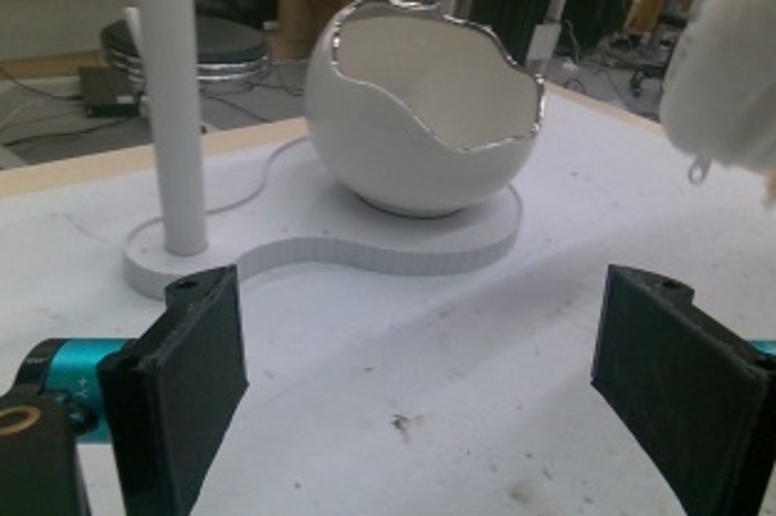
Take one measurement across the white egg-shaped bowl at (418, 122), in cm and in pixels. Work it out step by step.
Real size ≈ 12.6 cm
Opposite edges: (313, 54), (523, 164)
Size in the image = √((523 − 313)² + (164 − 54)²) = 237 px
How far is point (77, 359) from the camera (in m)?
0.08
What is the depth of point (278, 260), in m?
0.28
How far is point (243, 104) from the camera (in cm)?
215.3
